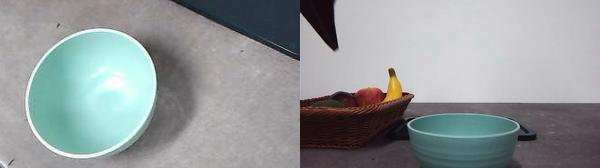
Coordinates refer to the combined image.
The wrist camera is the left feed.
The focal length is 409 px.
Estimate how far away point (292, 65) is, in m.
0.358
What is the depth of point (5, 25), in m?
0.481
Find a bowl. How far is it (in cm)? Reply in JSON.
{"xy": [91, 93], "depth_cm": 40.3}
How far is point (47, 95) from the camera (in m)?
0.383
